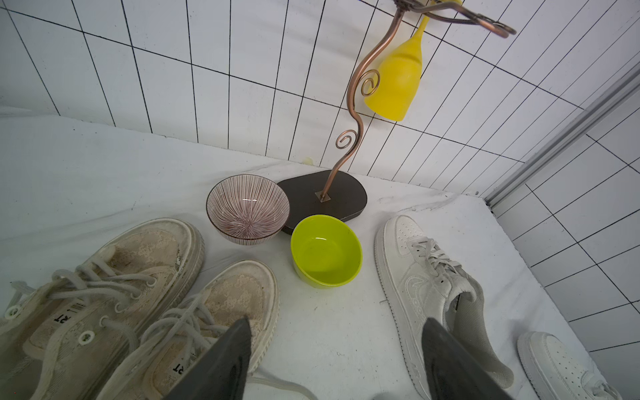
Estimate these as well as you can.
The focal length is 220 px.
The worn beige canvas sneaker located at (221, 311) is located 7.7 in from the end effector's fingertips.
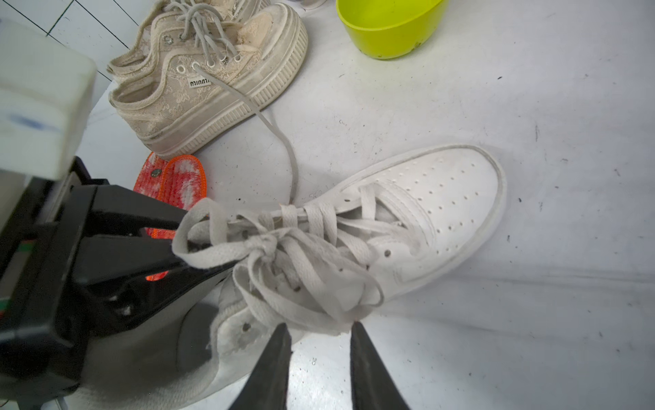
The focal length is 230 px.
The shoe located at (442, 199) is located 4.3 in from the end effector's fingertips.
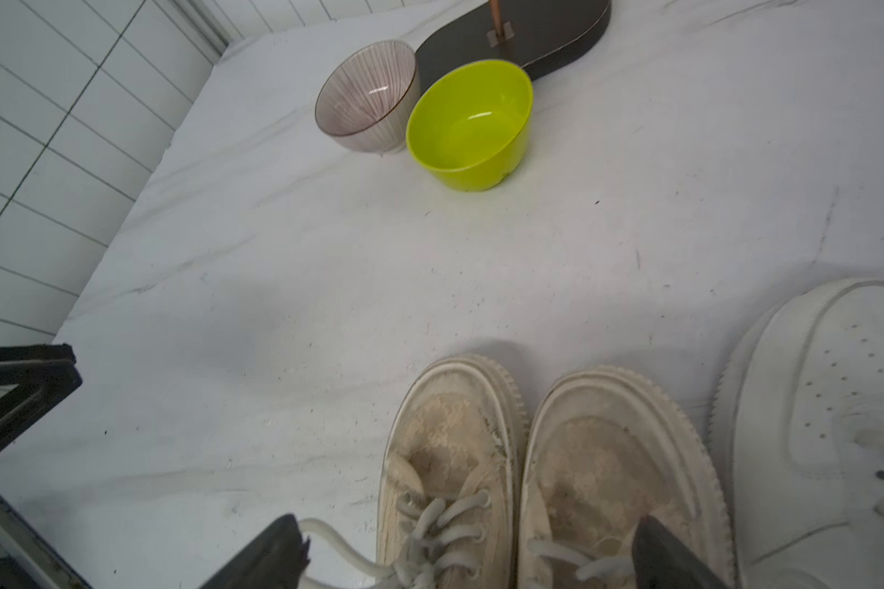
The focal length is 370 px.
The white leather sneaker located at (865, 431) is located 6.7 in from the end effector's fingertips.
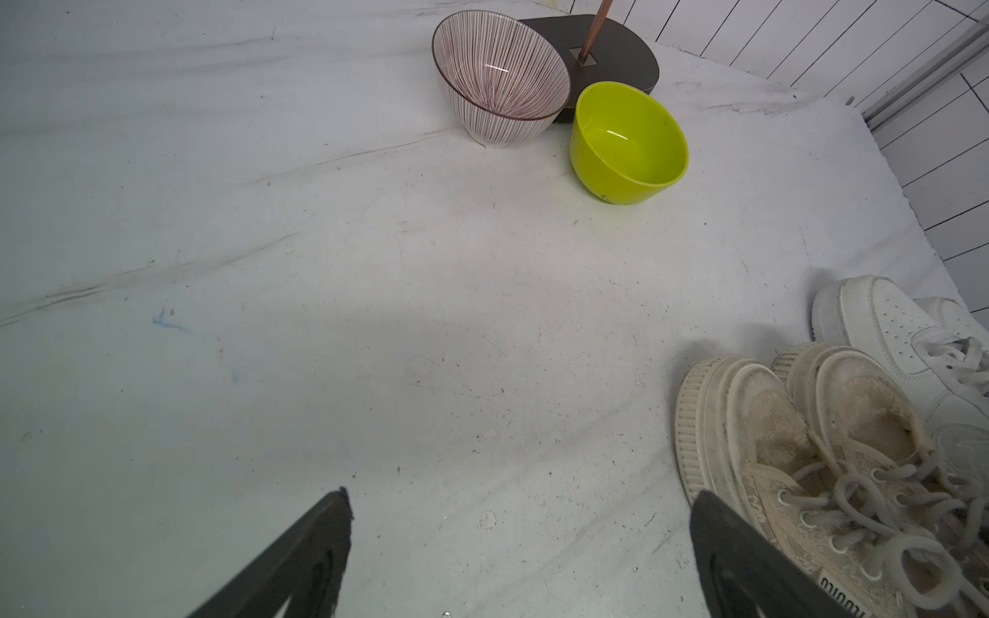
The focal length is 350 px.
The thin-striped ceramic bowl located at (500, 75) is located 13.3 in from the end effector's fingertips.
